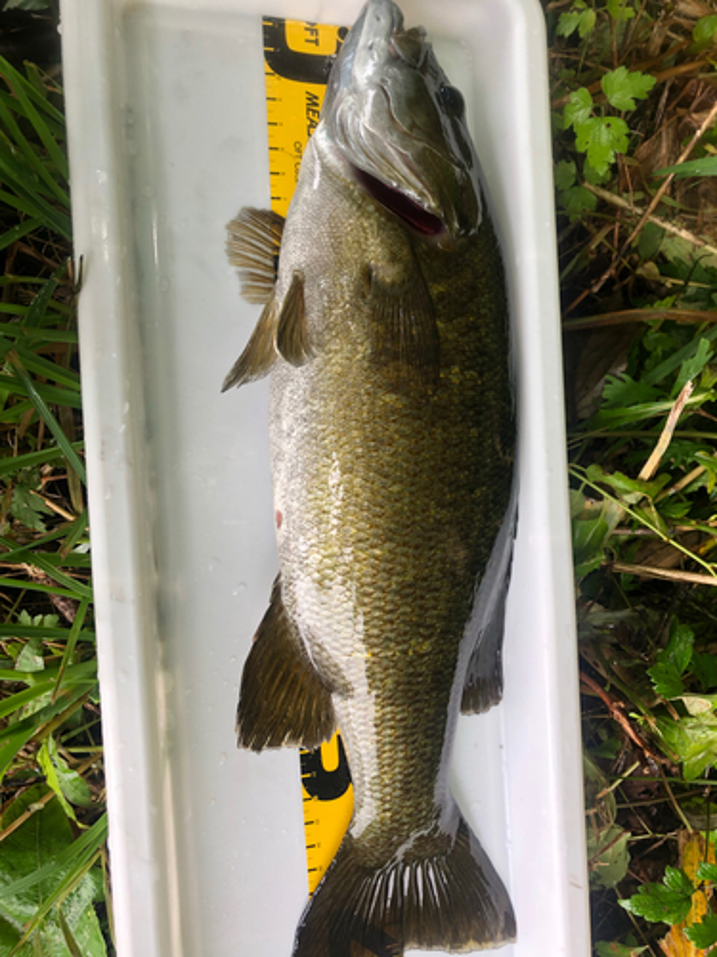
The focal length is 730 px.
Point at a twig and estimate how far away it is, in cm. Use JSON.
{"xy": [666, 435], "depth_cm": 41.3}
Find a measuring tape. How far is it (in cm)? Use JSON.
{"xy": [285, 163], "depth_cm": 40.8}
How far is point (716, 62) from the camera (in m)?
0.448
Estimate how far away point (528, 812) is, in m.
0.411
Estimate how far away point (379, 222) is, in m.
0.334
